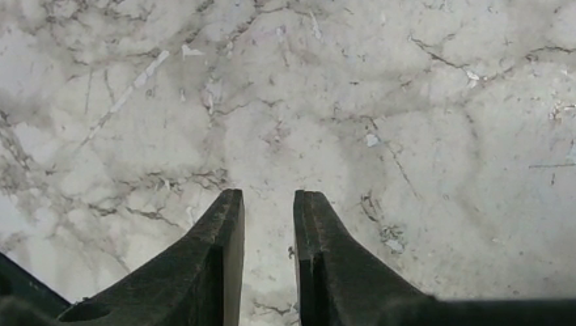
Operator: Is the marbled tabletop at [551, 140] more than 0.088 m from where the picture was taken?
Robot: yep
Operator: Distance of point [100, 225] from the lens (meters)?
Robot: 0.363 m
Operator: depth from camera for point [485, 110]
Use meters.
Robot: 0.215 m
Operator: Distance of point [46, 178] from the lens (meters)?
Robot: 0.407 m
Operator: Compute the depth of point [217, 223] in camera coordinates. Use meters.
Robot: 0.117 m
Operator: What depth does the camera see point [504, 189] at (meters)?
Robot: 0.209 m
